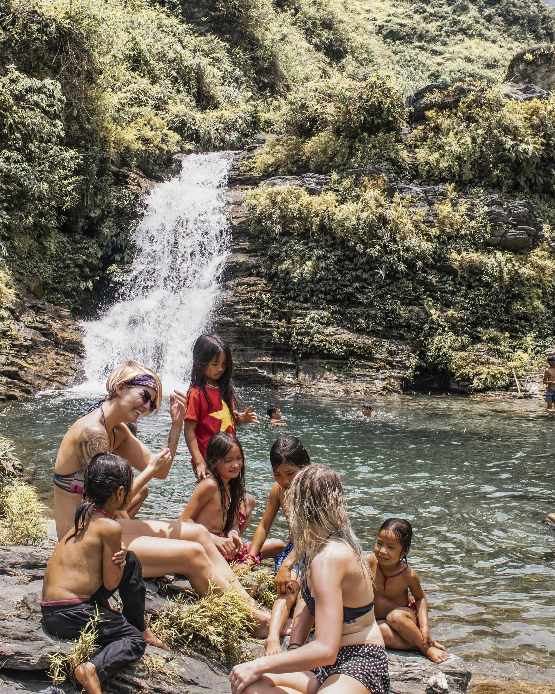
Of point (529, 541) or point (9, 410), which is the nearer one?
point (529, 541)

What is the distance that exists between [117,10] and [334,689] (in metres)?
27.2

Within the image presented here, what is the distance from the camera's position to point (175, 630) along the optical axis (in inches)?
128

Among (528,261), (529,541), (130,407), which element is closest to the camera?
(130,407)

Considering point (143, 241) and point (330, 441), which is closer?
point (330, 441)

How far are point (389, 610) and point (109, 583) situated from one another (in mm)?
2210

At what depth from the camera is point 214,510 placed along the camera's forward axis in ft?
14.6

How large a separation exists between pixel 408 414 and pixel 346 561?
11.4 metres

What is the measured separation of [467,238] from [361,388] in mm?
7242

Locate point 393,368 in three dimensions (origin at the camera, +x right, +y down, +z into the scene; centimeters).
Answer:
(399, 74, 1767)

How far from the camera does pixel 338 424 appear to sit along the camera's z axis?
12.2 metres

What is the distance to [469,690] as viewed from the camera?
11.5 feet

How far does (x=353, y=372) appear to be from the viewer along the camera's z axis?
17.5 m

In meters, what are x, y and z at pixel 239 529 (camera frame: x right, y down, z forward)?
(-0.35, 1.64, 4.66)

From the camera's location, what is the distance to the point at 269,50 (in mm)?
34219

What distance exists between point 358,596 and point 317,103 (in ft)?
77.1

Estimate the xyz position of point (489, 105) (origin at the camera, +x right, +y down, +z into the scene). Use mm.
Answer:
(8761, -9963, 21281)

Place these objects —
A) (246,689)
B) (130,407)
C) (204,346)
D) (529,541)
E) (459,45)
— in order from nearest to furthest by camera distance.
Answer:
1. (246,689)
2. (130,407)
3. (204,346)
4. (529,541)
5. (459,45)

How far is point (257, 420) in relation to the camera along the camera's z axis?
545cm

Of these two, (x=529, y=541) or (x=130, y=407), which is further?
(x=529, y=541)

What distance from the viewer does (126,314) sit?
19.5 metres

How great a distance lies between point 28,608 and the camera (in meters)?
3.00

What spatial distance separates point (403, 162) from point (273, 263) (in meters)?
7.29
